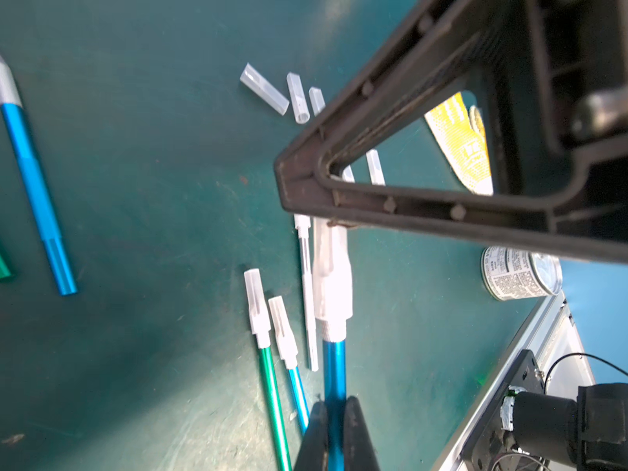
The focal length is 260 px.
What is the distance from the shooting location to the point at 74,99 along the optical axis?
0.158 metres

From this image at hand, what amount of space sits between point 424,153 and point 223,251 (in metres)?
0.253

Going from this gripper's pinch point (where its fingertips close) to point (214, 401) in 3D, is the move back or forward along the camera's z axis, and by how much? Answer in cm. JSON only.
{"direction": "forward", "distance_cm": 6.4}

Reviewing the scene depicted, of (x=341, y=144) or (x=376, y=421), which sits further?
(x=376, y=421)

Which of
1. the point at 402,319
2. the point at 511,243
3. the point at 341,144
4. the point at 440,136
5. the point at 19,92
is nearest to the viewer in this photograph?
the point at 511,243

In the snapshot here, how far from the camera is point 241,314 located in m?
0.174

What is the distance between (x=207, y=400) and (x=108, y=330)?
0.208ft

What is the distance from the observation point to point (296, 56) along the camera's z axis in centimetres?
24.3

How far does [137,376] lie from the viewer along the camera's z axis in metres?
0.143

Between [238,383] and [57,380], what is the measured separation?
0.276 ft

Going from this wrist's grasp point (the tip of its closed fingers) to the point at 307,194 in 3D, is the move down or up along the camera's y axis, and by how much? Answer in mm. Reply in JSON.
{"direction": "up", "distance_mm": 67}

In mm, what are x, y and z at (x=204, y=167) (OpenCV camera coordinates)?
(-72, -41, 184)

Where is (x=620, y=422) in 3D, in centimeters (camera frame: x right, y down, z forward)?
(27.0, 15.4, 20.2)

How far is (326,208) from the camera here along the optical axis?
78 mm

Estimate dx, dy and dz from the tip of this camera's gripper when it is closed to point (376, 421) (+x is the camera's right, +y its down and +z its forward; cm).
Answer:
(4.4, 8.7, 11.3)

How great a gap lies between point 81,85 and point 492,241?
21.4 centimetres

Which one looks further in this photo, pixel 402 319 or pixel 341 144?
pixel 402 319

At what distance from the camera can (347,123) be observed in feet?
0.266

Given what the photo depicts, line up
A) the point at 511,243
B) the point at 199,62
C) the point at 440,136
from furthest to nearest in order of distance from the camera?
the point at 440,136, the point at 199,62, the point at 511,243

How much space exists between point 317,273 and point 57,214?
147 mm

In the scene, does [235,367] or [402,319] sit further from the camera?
[402,319]

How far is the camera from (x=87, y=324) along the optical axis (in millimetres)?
139

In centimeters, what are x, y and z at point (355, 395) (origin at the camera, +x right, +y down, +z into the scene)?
(3.3, 11.9, 20.1)

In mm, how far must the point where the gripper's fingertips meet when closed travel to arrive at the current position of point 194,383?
101

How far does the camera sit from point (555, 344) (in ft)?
1.258

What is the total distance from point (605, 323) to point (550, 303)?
0.360 ft

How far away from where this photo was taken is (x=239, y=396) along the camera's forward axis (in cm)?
16.3
